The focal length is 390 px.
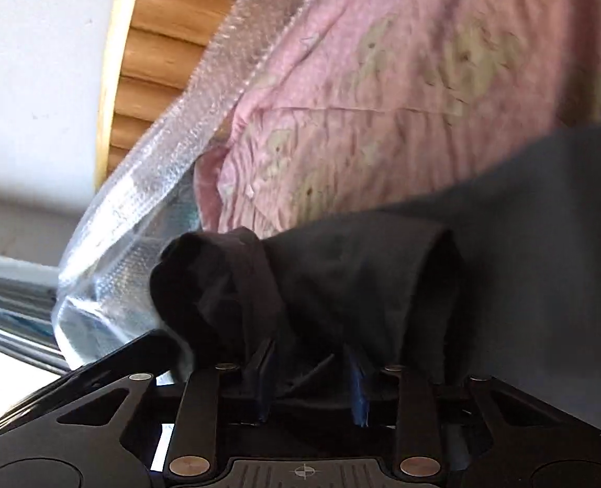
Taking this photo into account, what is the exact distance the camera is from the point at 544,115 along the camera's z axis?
0.129m

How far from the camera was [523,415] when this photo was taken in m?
0.072

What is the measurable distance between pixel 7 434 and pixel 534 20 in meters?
0.234

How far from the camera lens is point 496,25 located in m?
0.158

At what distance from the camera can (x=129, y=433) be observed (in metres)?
0.066

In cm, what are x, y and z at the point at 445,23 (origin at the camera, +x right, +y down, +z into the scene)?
(8.5, -13.4, 19.6)

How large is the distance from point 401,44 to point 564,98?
14.1 centimetres

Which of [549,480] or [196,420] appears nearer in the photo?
[549,480]

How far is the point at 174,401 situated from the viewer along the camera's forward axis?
0.270ft

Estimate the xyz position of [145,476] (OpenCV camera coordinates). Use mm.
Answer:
(-26, 38, 53)

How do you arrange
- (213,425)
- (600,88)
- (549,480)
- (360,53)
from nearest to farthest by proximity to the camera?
(549,480)
(213,425)
(600,88)
(360,53)

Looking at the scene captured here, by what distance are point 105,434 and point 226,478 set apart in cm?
2.7

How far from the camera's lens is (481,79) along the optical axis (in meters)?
0.165

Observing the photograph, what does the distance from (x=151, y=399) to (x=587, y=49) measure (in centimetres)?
19.2

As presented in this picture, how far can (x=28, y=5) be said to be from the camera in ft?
0.983

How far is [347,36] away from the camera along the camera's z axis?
0.989 ft

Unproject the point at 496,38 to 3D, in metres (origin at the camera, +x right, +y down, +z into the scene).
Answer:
(0.095, -0.105, 0.158)

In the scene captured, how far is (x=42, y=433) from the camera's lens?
0.059 metres

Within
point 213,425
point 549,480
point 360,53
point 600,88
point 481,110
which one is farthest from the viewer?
point 360,53

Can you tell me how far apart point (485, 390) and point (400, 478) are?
0.037 metres

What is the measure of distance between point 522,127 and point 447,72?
0.226 ft

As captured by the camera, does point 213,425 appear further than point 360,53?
No

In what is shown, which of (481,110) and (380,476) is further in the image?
(481,110)
